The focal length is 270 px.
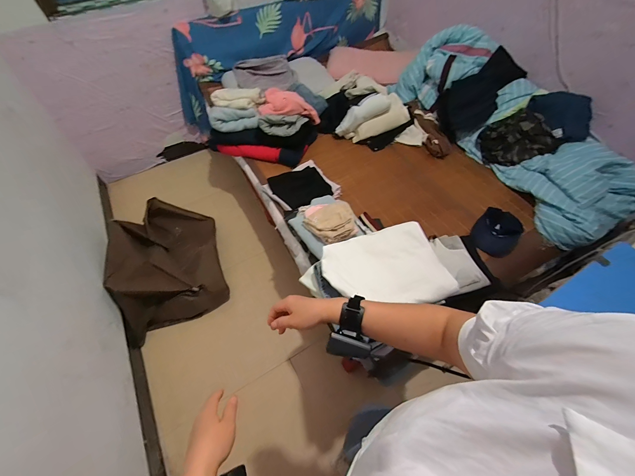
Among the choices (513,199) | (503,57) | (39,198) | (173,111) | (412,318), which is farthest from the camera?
(173,111)

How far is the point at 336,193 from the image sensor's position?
4.255 ft

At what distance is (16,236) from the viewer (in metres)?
0.88

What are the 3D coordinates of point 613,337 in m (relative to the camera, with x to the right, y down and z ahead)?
(0.190, 0.064, 0.172)

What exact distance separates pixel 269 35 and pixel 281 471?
7.886 ft

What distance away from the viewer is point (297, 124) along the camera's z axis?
142.8 centimetres

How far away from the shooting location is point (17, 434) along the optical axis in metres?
0.62

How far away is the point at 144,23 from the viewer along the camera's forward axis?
1465 millimetres

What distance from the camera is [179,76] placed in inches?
68.15

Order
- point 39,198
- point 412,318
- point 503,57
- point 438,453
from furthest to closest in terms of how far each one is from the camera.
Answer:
1. point 503,57
2. point 39,198
3. point 412,318
4. point 438,453

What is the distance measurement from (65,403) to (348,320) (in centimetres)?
90.2

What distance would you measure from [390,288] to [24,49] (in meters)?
2.01

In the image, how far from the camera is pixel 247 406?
1.20 metres

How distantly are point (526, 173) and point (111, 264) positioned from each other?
1999mm

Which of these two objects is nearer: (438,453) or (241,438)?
(438,453)

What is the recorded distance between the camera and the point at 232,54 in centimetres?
171.5

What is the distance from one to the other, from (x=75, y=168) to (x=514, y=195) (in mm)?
2409

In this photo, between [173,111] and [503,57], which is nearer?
[503,57]

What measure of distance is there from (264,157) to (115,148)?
1.14 m

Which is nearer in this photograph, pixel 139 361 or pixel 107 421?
pixel 107 421

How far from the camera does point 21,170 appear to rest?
1087 mm

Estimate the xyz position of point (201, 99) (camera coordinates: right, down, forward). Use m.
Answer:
(-0.776, -0.922, 1.782)

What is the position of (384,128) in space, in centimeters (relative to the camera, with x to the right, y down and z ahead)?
(37.9, -62.5, 152.1)
